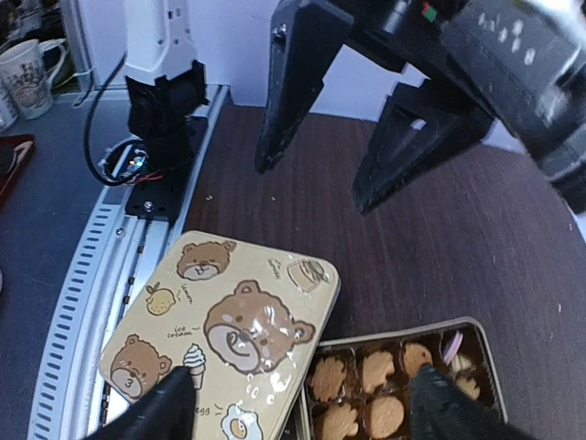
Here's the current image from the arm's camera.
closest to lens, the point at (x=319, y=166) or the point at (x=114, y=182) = point at (x=114, y=182)
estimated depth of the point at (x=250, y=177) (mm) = 404
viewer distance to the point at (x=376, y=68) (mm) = 491
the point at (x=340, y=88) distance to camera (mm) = 526
